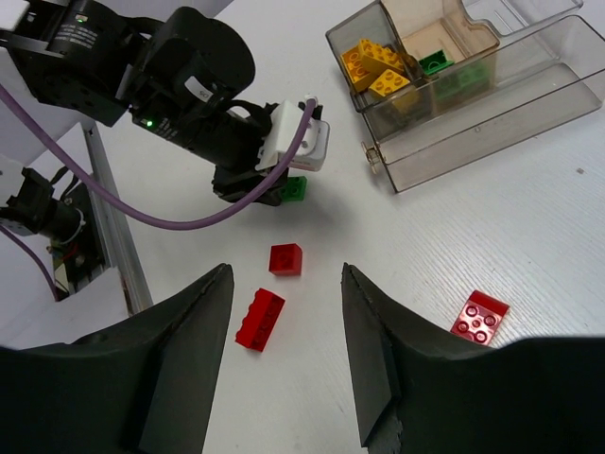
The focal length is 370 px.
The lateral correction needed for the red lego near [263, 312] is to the left.
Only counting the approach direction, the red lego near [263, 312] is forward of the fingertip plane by 0.10 metres.
